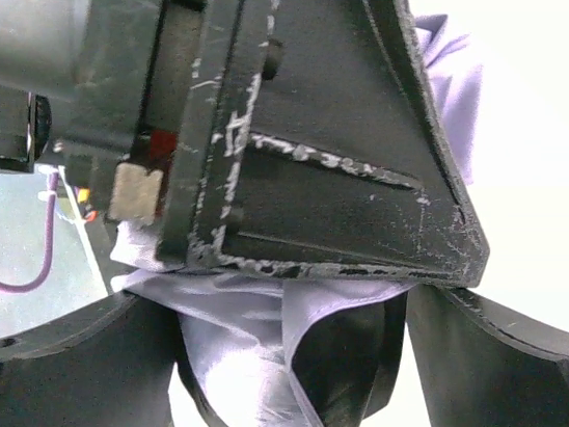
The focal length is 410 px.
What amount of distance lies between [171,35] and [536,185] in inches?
8.13

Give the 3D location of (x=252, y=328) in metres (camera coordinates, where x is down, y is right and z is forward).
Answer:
(0.032, -0.009, 0.114)

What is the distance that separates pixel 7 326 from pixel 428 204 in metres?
0.571

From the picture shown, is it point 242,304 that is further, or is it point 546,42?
point 546,42

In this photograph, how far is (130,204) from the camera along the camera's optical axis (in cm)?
8.0

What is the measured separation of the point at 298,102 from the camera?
88 mm

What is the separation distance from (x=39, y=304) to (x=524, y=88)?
0.509m

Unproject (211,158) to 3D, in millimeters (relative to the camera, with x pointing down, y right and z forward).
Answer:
(-10, -14, 75)

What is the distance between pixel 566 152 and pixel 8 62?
0.770 ft

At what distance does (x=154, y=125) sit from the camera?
0.078 m

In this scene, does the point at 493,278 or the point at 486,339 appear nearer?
the point at 486,339

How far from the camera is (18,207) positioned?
0.493 meters

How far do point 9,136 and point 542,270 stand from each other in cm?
35.1

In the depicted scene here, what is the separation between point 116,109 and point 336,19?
5.0 centimetres

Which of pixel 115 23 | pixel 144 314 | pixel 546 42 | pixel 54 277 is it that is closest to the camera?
pixel 115 23

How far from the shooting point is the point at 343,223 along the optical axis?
96 millimetres

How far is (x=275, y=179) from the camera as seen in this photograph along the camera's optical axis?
89 millimetres

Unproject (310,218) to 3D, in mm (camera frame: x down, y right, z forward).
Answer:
(1, 6, 93)

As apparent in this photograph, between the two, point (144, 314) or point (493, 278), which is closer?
point (144, 314)

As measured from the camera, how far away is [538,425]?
0.069 metres

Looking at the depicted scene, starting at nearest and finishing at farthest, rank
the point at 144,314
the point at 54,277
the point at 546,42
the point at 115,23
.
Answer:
the point at 115,23 < the point at 144,314 < the point at 546,42 < the point at 54,277

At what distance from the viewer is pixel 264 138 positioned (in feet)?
0.280

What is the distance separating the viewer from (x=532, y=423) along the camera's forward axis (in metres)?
0.070
